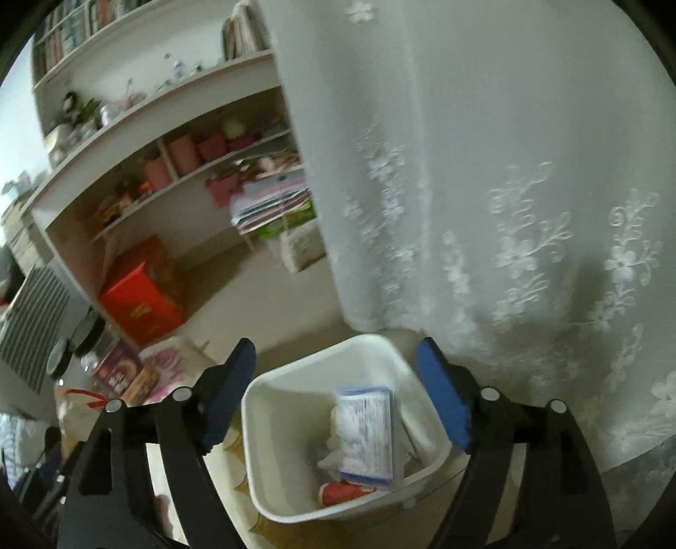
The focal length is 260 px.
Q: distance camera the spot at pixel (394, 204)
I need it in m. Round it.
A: 0.40
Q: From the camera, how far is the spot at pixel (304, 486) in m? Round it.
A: 0.30
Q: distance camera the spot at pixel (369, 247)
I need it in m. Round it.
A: 0.46
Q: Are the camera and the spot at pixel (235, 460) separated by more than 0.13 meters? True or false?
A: True
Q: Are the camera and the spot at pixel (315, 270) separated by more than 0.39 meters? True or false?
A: True
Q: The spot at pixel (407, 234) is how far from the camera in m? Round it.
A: 0.43
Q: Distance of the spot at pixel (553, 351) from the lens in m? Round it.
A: 0.25
